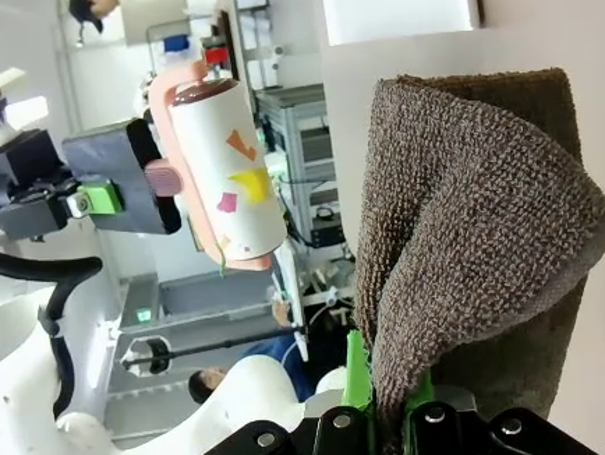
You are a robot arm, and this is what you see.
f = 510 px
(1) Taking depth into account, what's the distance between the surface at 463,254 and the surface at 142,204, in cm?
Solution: 26.1
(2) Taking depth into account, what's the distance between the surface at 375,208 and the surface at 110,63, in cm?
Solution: 593.4
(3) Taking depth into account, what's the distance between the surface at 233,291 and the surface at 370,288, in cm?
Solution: 556.2
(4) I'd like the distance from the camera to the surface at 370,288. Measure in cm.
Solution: 12.8
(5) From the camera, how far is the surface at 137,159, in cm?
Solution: 30.6
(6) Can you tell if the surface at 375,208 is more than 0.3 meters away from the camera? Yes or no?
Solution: No
